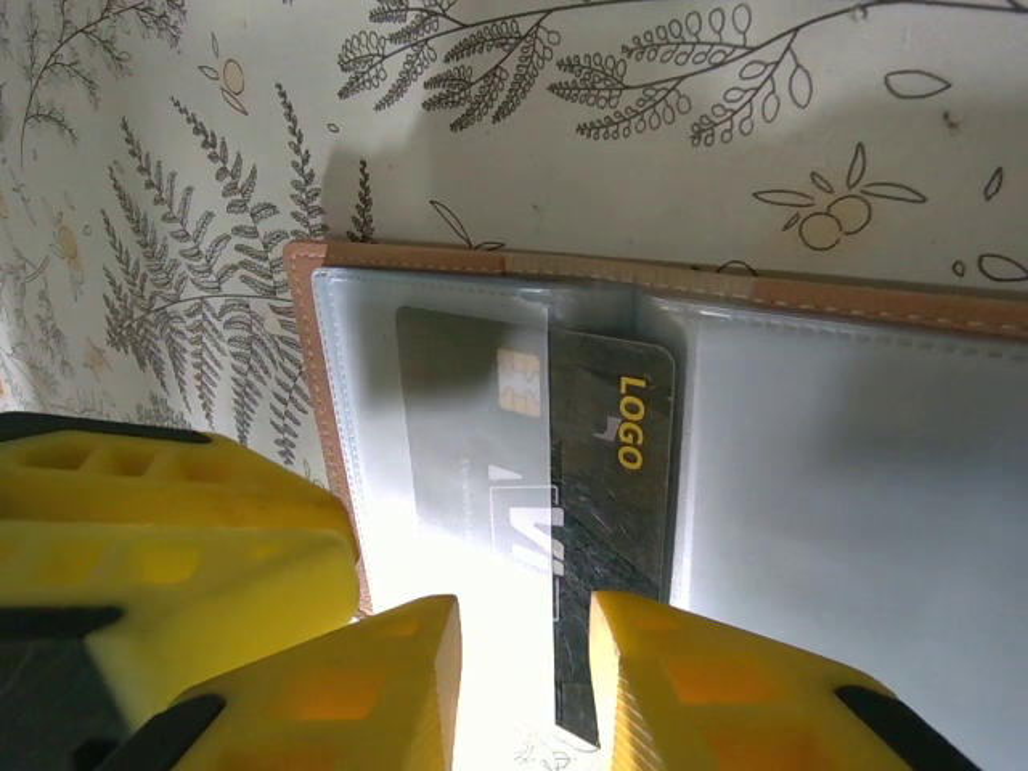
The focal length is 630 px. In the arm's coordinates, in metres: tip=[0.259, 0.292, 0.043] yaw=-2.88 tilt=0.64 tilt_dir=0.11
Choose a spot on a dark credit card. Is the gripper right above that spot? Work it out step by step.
Dark credit card: pixel (572, 506)
Spot straight below the gripper: (601, 551)
Offset right in the picture ≈ -0.005 m
Offset up in the picture ≈ 0.008 m
Picture right, in the arm's axes = (cos(yaw), sin(yaw)) = (cos(-2.88), sin(-2.88)) = (-0.966, -0.259)
Picture up, in the arm's axes = (-sin(yaw), cos(yaw)) = (0.259, -0.966)
Move = offset right × picture right + offset up × picture up = -0.005 × (-0.966, -0.259) + 0.008 × (0.259, -0.966) = (0.007, -0.006) m
Goal = tip + move = (0.259, 0.292) + (0.007, -0.006) = (0.266, 0.286) m
Length of the move = √(0.007² + (-0.006)²) = 0.009 m
Lined up (within 0.02 m)? 0.009 < 0.02, so yes
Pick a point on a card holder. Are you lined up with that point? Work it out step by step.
Card holder: pixel (847, 513)
Spot straight below the gripper: (601, 551)
Offset right in the picture ≈ 0.036 m
Offset up in the picture ≈ 0.020 m
Picture right, in the arm's axes = (cos(yaw), sin(yaw)) = (cos(-2.88), sin(-2.88)) = (-0.966, -0.259)
Picture up, in the arm's axes = (-sin(yaw), cos(yaw)) = (0.259, -0.966)
Move = offset right × picture right + offset up × picture up = 0.036 × (-0.966, -0.259) + 0.020 × (0.259, -0.966) = (-0.030, -0.029) m
Goal = tip + move = (0.259, 0.292) + (-0.030, -0.029) = (0.229, 0.263) m
Length of the move = √((-0.030)² + (-0.029)²) = 0.042 m
Lined up (within 0.02 m)? 0.042 ≥ 0.02, so no
